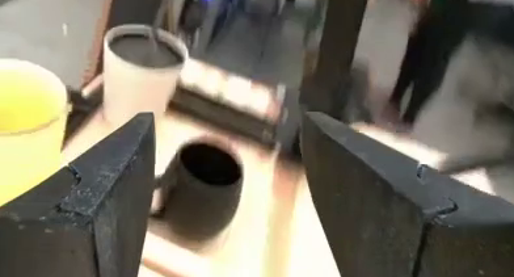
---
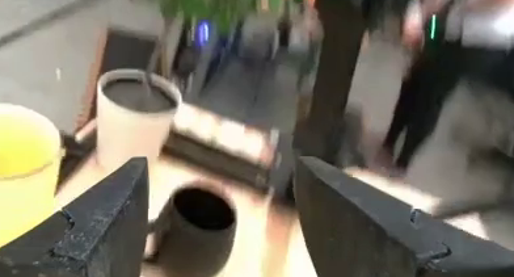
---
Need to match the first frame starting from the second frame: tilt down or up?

Down.

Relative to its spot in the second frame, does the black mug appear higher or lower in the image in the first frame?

Higher.

